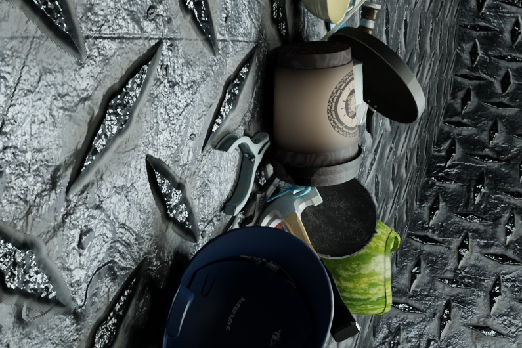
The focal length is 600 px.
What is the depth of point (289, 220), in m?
0.99
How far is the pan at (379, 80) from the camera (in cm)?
118.5
